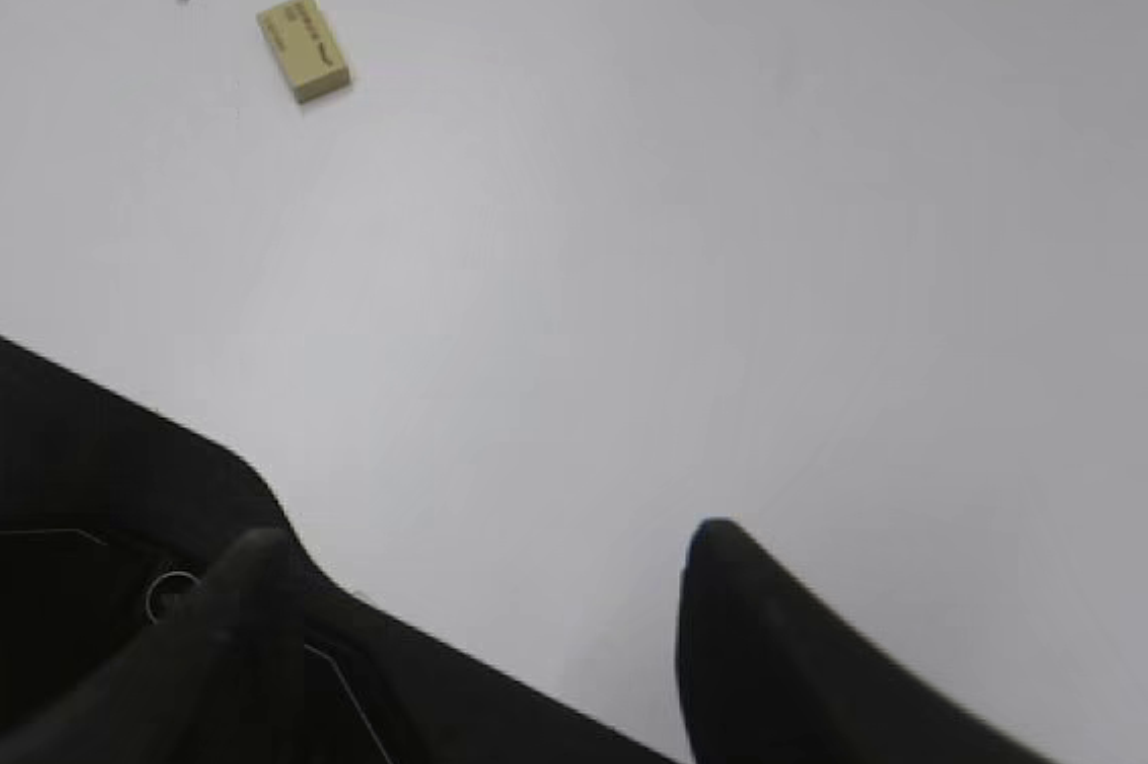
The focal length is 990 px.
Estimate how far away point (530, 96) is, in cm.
35.4
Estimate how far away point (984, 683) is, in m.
0.31
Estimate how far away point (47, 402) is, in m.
0.99
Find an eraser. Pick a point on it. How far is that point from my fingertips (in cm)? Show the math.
Where the fingertips would meet: pixel (493, 603), depth: about 12.1 cm
Eraser: pixel (299, 35), depth: about 34.6 cm
Ahead = object depth - fingertip depth = 34.6 - 12.1 = 22.5 cm
Right of the fingertips: about -6.9 cm
Down from the fingertips: about -15.0 cm
Straight-line distance = sqrt(ahead^2 + right^2 + down^2) = sqrt(22.5^2 + (-6.9)^2 + (-15.0)^2) = 27.9 cm
